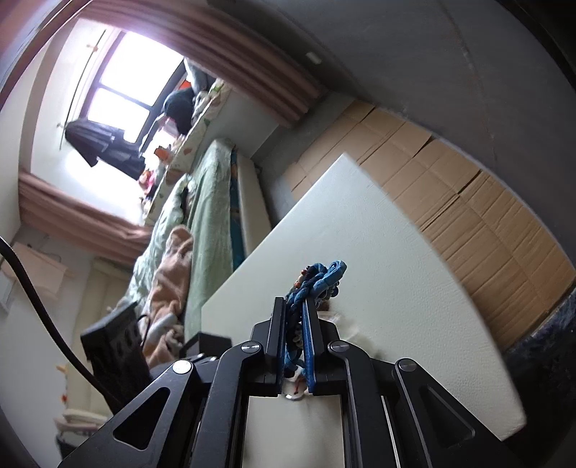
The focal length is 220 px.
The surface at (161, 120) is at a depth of 144 cm.
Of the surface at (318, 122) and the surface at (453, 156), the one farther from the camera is the surface at (318, 122).
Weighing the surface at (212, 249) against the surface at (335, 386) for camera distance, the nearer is the surface at (335, 386).
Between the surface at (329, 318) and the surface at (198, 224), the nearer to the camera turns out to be the surface at (329, 318).
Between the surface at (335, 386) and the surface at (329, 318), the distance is 15 cm.
